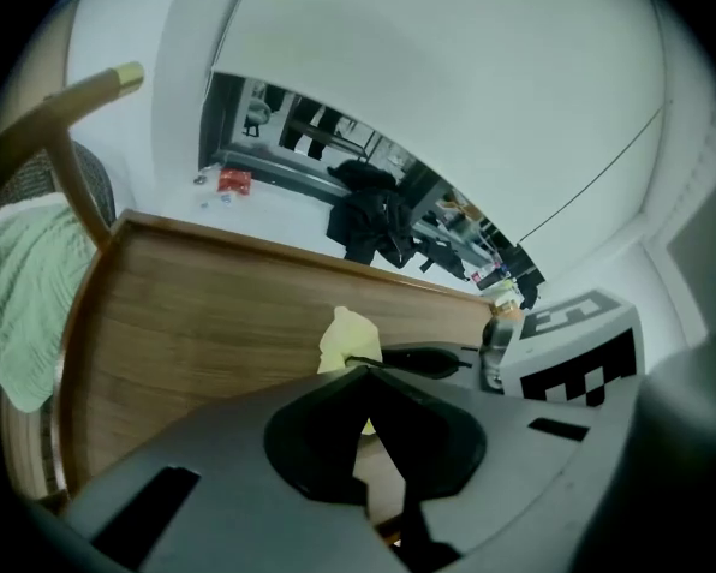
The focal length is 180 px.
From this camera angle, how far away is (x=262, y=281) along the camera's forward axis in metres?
0.157

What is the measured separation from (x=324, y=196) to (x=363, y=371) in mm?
762

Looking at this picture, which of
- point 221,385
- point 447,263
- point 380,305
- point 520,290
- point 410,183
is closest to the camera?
point 221,385

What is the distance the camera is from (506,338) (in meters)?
0.094

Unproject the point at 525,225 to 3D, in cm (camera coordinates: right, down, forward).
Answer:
(102.1, -36.9, 82.6)

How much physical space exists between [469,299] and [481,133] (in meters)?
0.601

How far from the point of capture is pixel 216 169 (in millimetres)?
492

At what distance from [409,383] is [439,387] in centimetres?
1.4

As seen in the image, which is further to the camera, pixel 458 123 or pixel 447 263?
pixel 447 263

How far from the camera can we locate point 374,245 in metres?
0.673

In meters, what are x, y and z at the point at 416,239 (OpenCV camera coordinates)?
(0.324, -0.262, 0.962)

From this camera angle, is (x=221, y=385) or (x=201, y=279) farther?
(x=201, y=279)

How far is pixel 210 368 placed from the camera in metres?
0.108

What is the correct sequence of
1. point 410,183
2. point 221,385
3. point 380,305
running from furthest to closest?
point 410,183, point 380,305, point 221,385

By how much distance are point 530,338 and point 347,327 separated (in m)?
0.134

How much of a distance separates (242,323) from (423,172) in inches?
35.91

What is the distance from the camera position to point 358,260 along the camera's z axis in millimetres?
644

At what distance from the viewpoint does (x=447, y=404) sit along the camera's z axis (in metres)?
0.058

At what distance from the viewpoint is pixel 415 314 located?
23.8 centimetres

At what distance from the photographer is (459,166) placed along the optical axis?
0.543m

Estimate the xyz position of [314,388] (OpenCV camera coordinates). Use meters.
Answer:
(-0.019, 0.045, 0.074)

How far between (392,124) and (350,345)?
61.0 centimetres

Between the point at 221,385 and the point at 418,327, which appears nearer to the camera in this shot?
the point at 221,385
